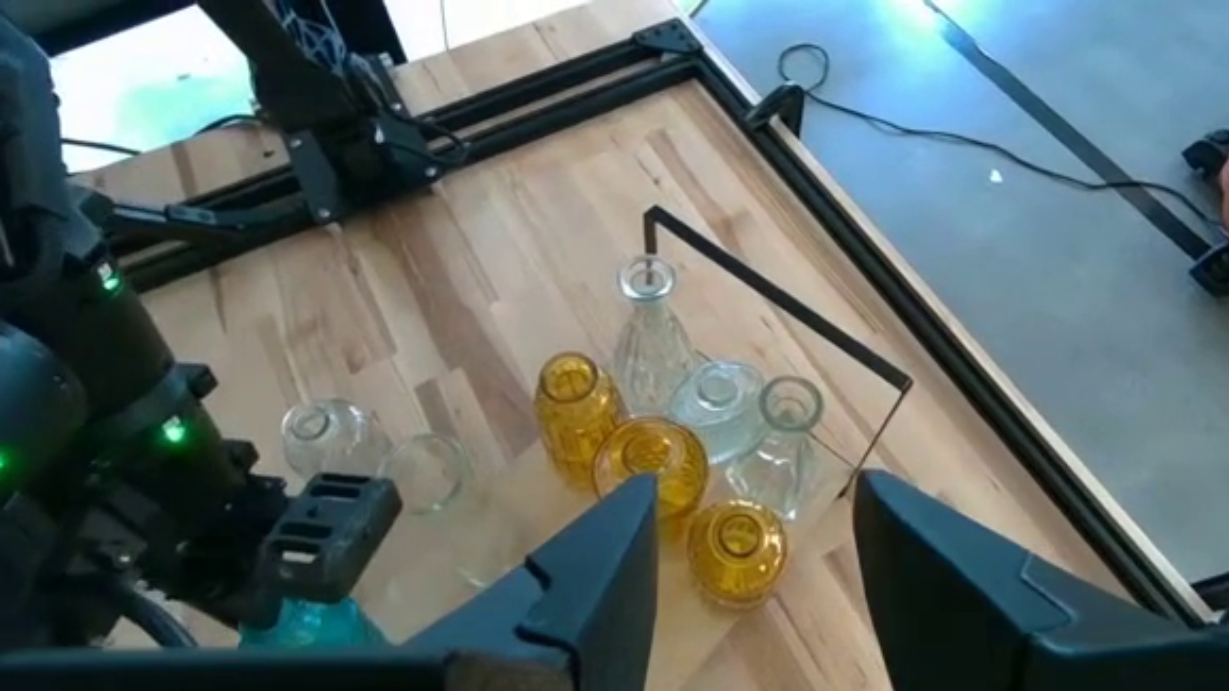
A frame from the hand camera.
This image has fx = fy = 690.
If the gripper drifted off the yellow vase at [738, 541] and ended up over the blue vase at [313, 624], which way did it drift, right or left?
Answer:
left
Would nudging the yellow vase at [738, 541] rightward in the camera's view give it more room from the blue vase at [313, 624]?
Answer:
yes
